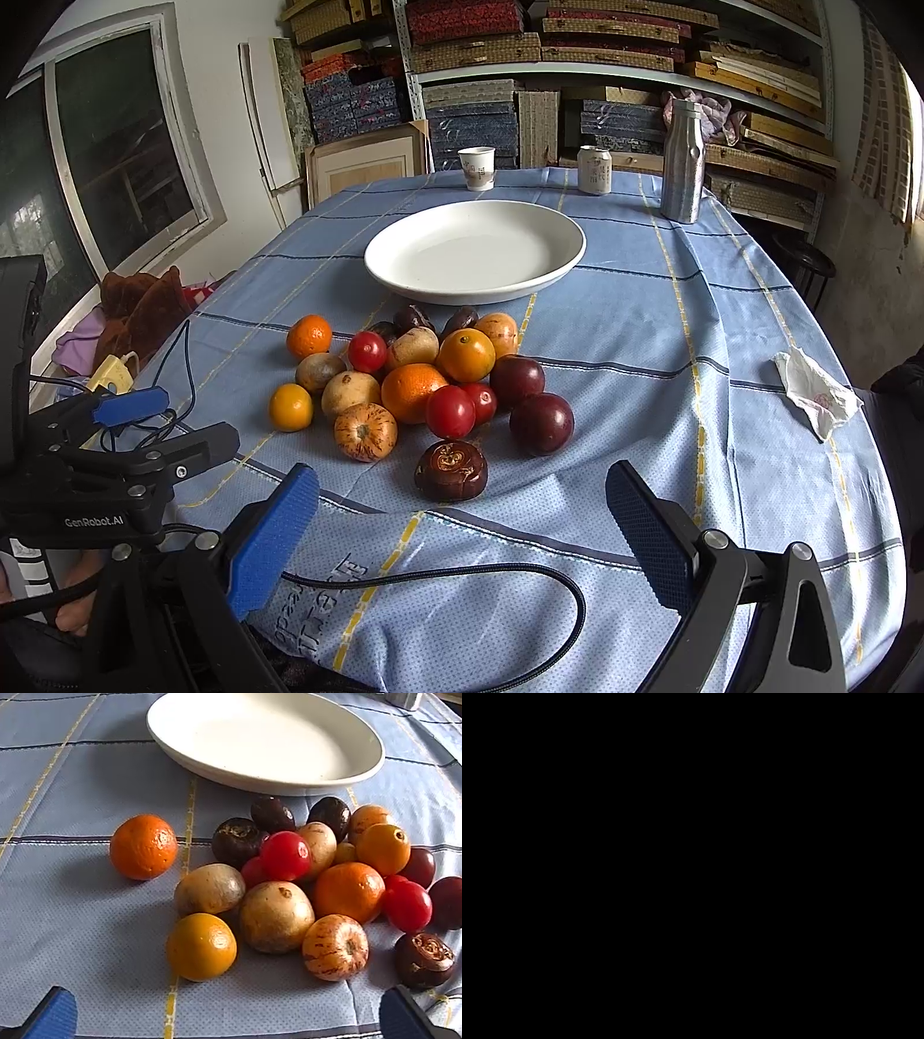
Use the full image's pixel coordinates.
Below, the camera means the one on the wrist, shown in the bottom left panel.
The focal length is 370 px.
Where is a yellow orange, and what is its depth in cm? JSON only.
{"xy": [201, 946], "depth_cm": 18.8}
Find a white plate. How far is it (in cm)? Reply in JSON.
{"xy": [269, 700], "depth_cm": 44.7}
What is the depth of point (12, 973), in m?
0.20
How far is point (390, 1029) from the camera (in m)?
0.10
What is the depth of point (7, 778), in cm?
33.4
